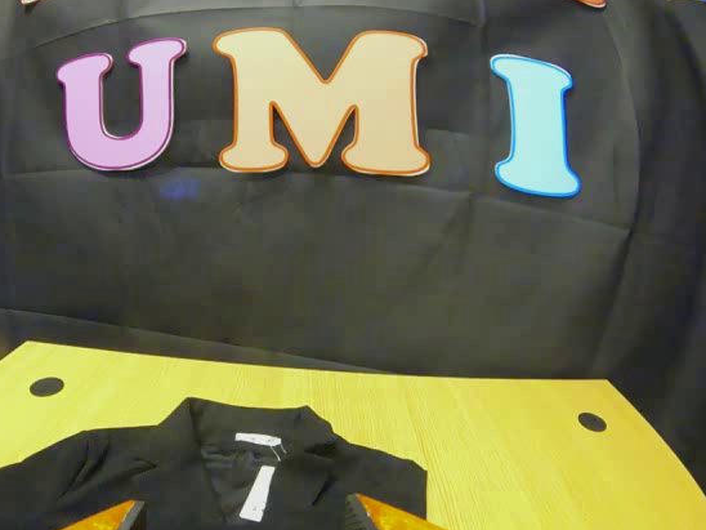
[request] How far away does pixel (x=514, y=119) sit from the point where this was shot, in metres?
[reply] Approximately 0.705 m
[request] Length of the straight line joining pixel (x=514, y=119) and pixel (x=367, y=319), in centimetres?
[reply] Approximately 51.2 cm
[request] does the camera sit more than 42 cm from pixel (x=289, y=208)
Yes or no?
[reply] Yes
